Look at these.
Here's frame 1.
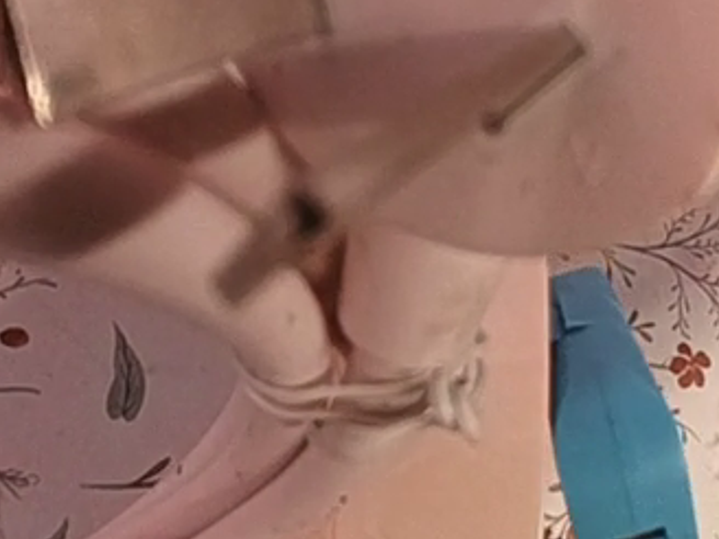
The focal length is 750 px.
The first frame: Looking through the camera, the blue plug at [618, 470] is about 8.6 cm away.
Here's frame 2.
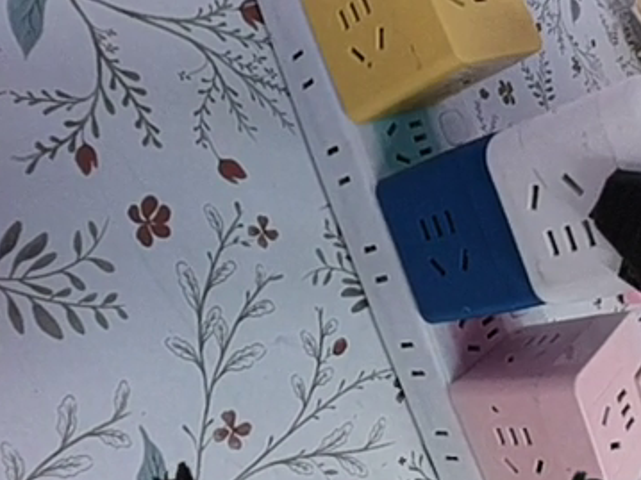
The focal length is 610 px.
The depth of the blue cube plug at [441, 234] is 20.8 cm.
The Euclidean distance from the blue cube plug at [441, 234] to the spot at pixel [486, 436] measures 8.1 cm.
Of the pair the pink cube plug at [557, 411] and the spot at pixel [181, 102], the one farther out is the spot at pixel [181, 102].
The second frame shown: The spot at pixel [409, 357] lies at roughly 24.1 cm from the camera.
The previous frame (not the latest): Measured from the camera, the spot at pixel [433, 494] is 7.5 cm away.
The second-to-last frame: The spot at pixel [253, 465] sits 7.5 cm from the camera.
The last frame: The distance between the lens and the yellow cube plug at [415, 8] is 18.7 cm.
